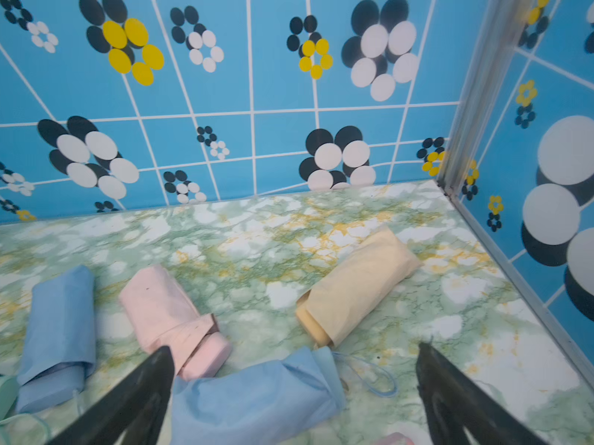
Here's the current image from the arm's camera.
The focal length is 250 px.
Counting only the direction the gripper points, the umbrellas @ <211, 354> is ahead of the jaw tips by 12.3 cm.
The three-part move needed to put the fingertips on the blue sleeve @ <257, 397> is 3.0 cm to the left, 15.0 cm down and 7.2 cm forward.
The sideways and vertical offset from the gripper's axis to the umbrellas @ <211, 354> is 8.7 cm to the left and 16.6 cm down.
